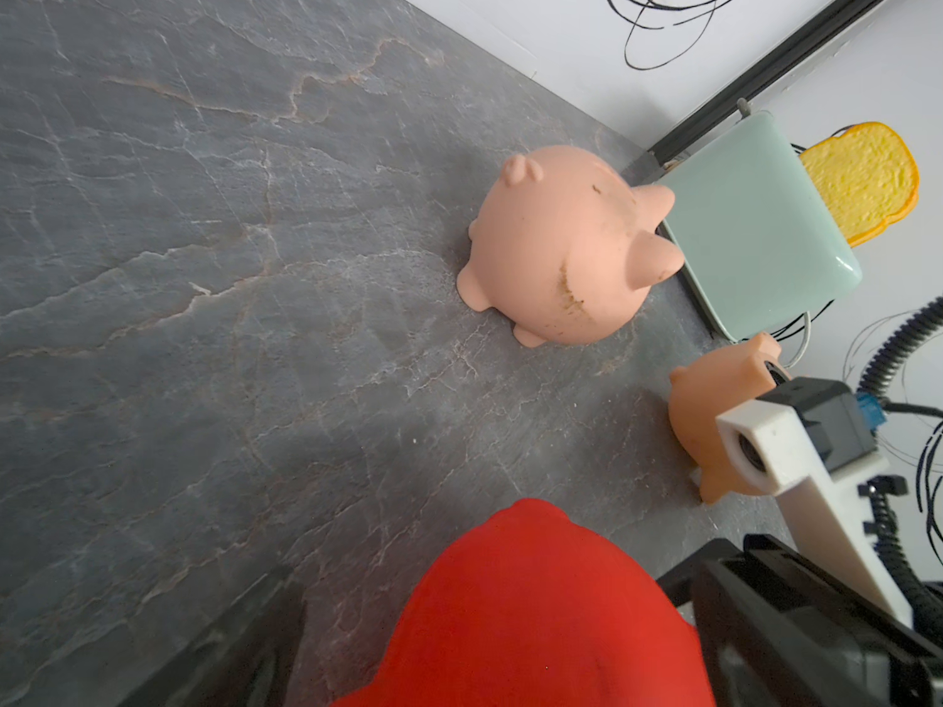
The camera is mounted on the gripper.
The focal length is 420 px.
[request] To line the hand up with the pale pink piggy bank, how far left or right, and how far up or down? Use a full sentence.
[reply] The end effector points straight at the pale pink piggy bank after shifting 0.038 m right and 0.021 m up.
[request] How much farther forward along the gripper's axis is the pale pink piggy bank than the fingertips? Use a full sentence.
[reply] Only counting the approach direction, the pale pink piggy bank is forward of the fingertip plane by 0.149 m.
